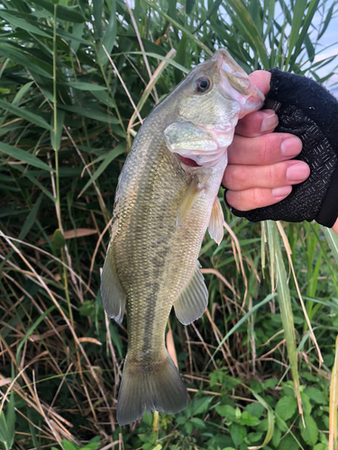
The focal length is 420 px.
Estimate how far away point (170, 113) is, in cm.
29.2
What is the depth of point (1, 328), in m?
0.434
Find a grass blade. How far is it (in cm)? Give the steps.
Location: (285, 309)
Opposite edges: (270, 220), (301, 413)
Size in pixels = sqrt((301 - 270)**2 + (413 - 220)**2) = 195 px
Physical size ~ 16.0 cm
Depth = focal length * physical size / size in pixels = 420 * 16.0 / 195 = 34.5 cm
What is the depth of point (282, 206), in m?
0.308
